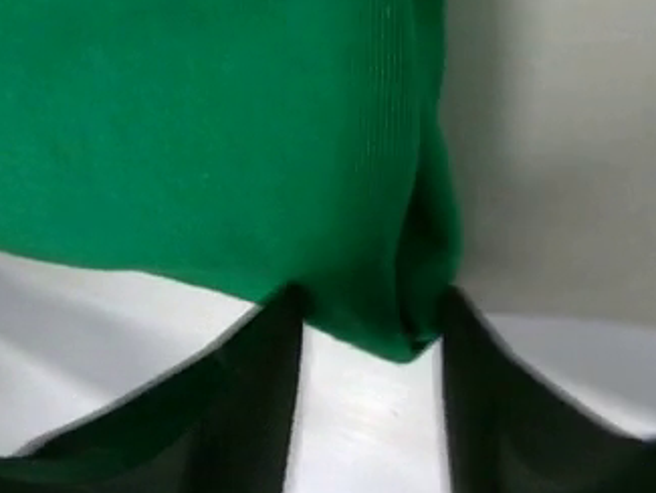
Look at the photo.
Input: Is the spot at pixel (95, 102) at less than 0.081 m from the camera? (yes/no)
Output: No
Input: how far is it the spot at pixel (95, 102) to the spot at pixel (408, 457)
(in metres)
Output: 0.116 m
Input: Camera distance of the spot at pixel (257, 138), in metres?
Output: 0.132 m
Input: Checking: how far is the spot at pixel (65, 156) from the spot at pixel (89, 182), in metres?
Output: 0.007 m
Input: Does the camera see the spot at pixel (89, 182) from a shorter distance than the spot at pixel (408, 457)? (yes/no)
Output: Yes
